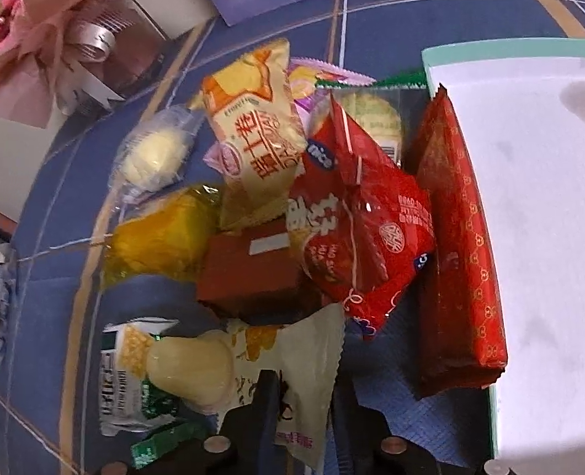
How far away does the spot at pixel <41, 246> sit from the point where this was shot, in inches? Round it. Approximately 15 inches
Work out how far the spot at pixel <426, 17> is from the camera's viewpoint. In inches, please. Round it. Approximately 9 inches
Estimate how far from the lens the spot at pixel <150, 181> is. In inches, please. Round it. Approximately 10 inches
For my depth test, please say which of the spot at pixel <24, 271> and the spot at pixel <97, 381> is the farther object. The spot at pixel <24, 271>
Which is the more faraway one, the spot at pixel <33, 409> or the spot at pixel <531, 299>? The spot at pixel <33, 409>
